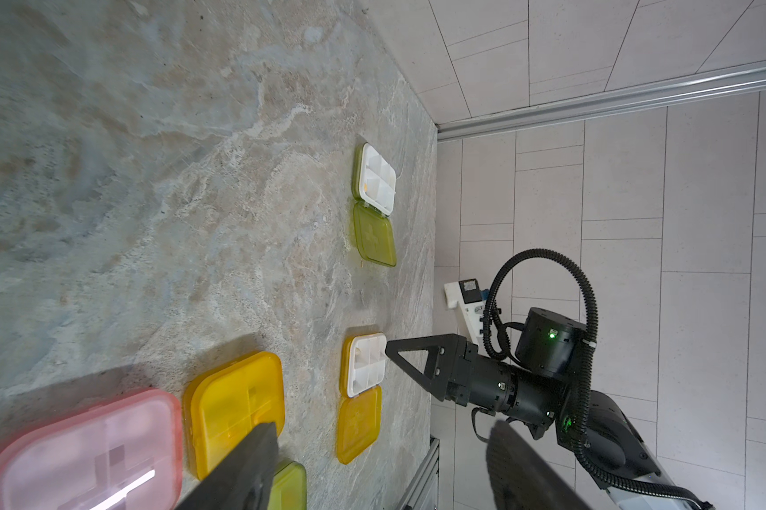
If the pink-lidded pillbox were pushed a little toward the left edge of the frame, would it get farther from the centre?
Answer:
yes
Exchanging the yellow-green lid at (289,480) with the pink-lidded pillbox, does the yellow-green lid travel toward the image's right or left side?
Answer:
left
